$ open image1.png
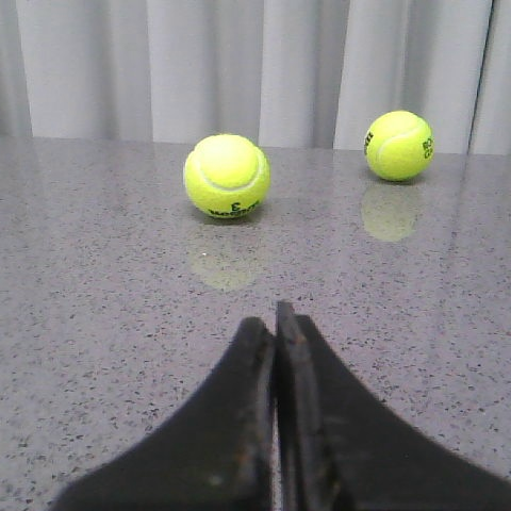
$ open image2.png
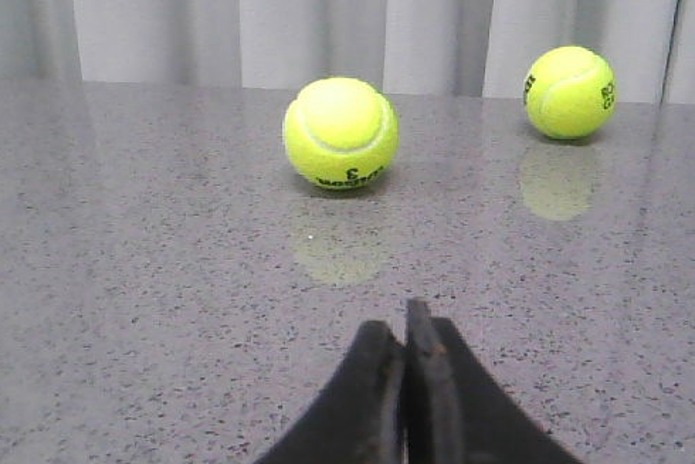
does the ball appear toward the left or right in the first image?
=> Right.
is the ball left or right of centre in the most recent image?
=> Right.
